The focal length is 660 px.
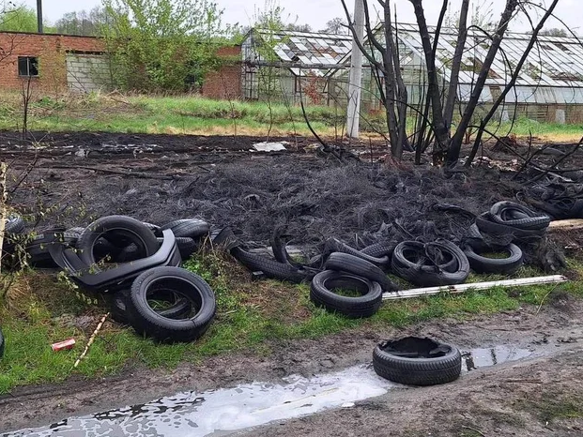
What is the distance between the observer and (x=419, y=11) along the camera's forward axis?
439 inches

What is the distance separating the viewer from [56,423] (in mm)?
4685

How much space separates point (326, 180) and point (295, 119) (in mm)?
16743

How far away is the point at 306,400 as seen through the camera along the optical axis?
16.6 ft

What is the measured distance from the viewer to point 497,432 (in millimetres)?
4314

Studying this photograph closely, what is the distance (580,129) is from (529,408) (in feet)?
77.0

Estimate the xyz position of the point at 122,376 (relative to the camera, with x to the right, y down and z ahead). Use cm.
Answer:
(-133, 125, 533)

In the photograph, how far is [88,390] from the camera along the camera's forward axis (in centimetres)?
512

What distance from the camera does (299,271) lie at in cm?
726

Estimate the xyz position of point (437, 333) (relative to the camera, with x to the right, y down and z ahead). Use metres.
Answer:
(1.44, 1.13, 6.43)

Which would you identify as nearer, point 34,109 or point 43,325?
point 43,325

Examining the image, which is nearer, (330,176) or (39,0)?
(330,176)

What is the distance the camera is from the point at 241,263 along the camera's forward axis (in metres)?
7.46

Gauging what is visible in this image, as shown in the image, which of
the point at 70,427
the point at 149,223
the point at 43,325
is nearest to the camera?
the point at 70,427

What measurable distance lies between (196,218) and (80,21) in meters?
48.0

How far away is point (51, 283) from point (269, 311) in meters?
2.10

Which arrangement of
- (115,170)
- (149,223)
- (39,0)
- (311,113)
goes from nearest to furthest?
(149,223) → (115,170) → (311,113) → (39,0)

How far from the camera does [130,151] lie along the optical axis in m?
16.0

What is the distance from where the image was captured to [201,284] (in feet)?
20.4

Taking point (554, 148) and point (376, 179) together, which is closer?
point (376, 179)

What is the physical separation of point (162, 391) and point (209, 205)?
4.00m

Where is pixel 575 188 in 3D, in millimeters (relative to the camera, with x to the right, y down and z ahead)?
(4627, -481, 10448)

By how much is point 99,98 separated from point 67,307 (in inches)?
828
